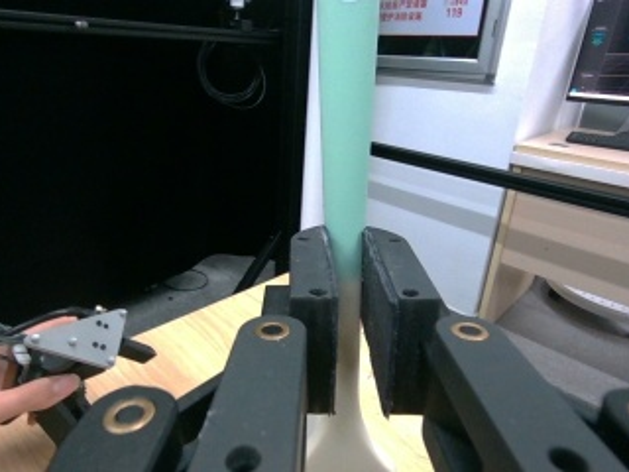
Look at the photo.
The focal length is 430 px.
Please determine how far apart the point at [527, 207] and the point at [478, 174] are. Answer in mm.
365
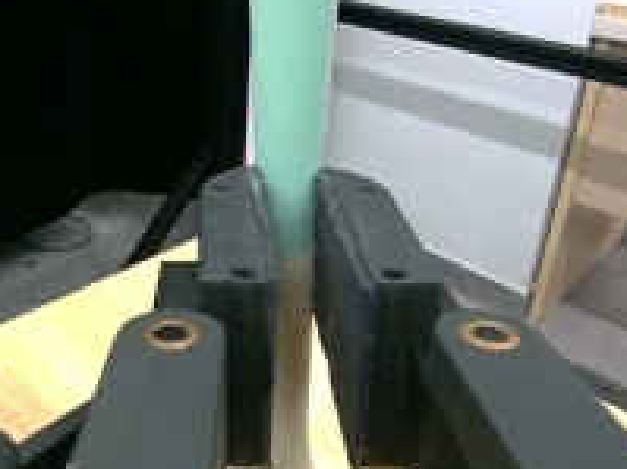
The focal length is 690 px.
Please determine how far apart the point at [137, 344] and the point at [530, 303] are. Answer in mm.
1700
